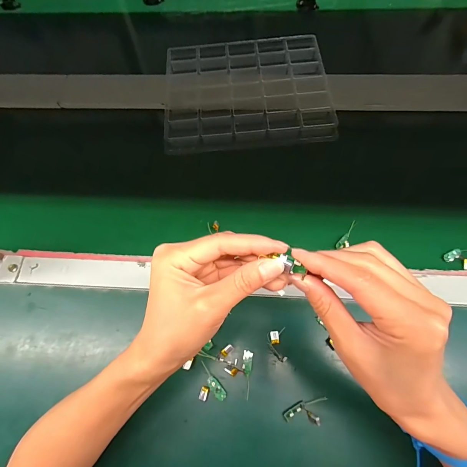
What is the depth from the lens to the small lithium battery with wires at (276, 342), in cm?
35.7
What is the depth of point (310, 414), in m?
0.321
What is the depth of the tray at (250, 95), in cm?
53.0
